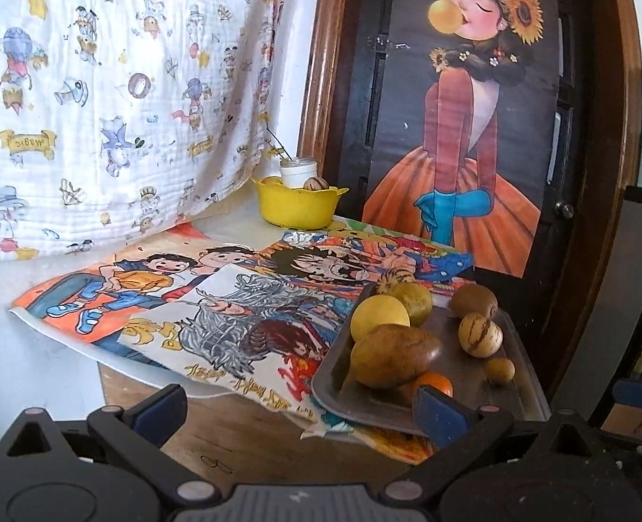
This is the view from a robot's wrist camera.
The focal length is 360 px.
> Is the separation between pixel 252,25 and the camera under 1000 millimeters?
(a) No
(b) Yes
(b) Yes
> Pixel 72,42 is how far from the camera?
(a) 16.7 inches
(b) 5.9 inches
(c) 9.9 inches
(c) 9.9 inches
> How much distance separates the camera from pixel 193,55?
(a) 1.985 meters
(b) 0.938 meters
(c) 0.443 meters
(c) 0.443 meters
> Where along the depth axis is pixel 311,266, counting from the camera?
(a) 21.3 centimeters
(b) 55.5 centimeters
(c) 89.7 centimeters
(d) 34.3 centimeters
(b) 55.5 centimeters
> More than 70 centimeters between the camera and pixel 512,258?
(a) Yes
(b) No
(a) Yes
